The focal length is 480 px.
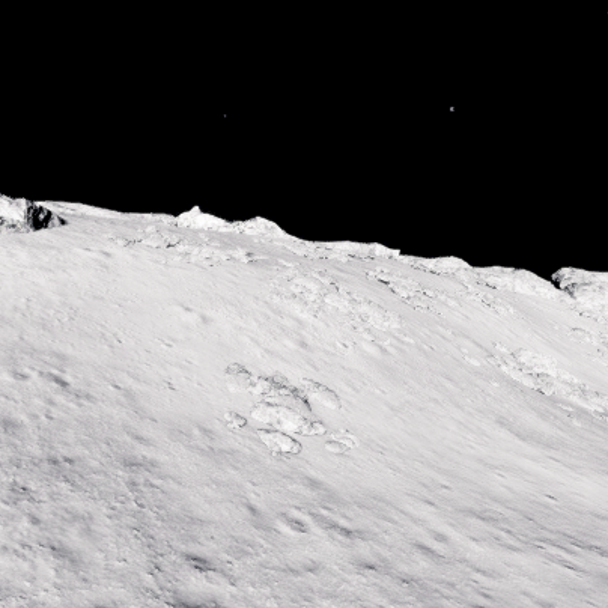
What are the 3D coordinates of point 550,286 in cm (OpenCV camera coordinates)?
(3217, -253, 6447)

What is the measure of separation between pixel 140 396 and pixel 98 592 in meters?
7.22

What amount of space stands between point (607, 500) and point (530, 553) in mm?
6594

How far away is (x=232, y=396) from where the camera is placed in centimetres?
1691

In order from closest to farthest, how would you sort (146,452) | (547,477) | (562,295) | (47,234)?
(146,452) < (547,477) < (47,234) < (562,295)

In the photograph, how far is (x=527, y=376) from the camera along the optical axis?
1106 inches

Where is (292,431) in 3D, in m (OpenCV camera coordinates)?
(-0.39, 3.97, 15.81)

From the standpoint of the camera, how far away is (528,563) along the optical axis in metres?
13.0

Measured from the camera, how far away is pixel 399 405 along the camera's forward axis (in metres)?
20.3

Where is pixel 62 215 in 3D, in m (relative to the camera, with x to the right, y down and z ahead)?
(-17.16, -6.29, 33.08)

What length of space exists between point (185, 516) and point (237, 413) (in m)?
5.37

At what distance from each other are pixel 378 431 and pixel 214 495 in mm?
7753

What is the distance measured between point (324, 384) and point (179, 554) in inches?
427

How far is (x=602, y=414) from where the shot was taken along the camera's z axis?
28.5m

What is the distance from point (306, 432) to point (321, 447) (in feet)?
2.11

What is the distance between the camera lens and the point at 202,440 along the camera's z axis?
1392 cm

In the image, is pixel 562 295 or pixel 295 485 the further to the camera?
pixel 562 295

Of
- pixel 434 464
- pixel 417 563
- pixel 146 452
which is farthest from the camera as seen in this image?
pixel 434 464

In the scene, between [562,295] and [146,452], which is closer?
[146,452]

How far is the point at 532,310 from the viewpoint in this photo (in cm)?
4949

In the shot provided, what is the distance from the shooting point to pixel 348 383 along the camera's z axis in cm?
2072

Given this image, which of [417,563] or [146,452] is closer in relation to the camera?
[417,563]

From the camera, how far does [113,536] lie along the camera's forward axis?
9.59 meters
